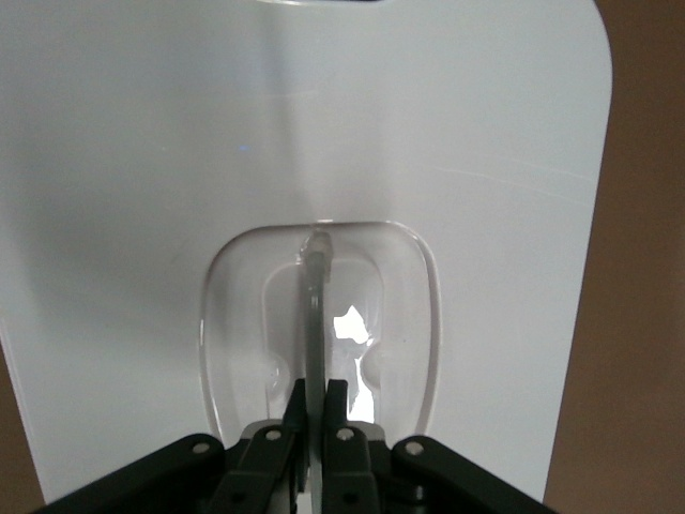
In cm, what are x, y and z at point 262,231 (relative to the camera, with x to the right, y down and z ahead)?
(-3.1, -1.1, 15.3)

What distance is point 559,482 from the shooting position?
0.425m

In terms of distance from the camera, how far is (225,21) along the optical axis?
0.145m

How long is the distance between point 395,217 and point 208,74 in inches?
3.39

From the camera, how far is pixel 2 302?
6.36 inches

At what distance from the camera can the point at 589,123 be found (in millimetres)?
172

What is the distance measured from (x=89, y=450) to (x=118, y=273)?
0.292 ft

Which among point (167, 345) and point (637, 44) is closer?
point (167, 345)

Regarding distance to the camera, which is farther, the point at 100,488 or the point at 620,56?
the point at 620,56

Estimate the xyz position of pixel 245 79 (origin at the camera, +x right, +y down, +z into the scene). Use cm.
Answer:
(-3.7, -6.7, 15.1)

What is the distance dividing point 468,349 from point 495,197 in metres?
0.064

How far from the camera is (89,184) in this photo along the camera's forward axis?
0.507ft

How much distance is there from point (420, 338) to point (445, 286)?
2.4 centimetres

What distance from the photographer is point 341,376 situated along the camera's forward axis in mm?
169

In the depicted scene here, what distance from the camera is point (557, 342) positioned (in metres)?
0.184

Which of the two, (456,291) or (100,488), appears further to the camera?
(456,291)

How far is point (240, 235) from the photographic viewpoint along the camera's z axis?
5.98 inches

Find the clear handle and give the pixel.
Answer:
[318, 290]
